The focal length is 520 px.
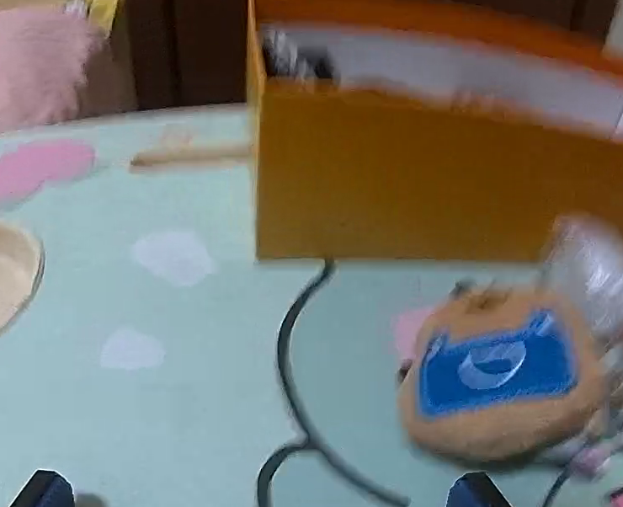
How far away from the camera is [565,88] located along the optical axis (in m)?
0.275

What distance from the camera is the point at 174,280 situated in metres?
0.171

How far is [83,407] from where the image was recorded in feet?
0.425

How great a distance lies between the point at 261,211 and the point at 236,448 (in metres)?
0.075

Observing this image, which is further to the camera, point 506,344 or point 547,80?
point 547,80

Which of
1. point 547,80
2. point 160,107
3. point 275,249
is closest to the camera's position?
point 275,249

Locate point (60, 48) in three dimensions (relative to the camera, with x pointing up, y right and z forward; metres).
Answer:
(0.280, -0.313, 0.579)

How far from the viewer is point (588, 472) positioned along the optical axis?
0.124 m

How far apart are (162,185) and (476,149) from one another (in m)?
0.129

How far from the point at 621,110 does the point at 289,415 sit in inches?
11.57

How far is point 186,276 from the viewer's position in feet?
0.567

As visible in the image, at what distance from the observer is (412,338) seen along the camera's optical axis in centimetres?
16.2

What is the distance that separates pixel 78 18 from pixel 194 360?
2.271ft

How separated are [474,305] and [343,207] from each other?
2.17 inches

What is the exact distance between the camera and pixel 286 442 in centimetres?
12.9

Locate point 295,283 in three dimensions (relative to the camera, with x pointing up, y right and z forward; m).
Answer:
(-0.010, -0.006, 0.175)

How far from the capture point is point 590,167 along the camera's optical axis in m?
0.162

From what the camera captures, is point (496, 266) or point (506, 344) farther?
point (496, 266)

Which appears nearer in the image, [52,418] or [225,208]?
[52,418]

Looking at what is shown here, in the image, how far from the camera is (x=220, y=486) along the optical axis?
11.7cm

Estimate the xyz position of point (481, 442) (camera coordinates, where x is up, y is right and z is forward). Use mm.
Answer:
(-43, 41, 111)

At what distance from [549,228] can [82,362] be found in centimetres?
16.9

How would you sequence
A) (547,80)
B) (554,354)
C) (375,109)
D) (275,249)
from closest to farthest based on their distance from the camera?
(554,354) < (375,109) < (275,249) < (547,80)
